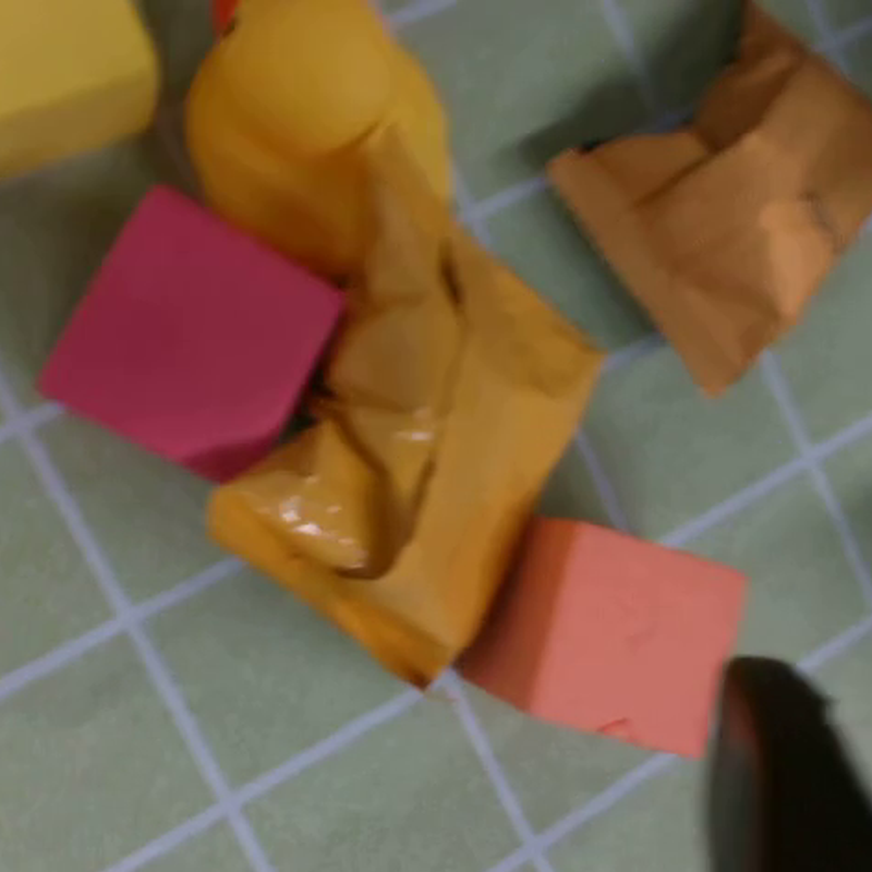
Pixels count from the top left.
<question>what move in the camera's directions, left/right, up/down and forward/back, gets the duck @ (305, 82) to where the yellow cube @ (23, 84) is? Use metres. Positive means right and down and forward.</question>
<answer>[-0.042, +0.004, -0.010]</answer>
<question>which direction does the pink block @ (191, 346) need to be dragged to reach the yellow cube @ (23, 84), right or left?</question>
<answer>left</answer>
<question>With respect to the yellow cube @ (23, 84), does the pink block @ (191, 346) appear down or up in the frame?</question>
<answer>down</answer>
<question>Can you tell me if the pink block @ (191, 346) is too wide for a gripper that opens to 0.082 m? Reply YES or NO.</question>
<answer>NO</answer>
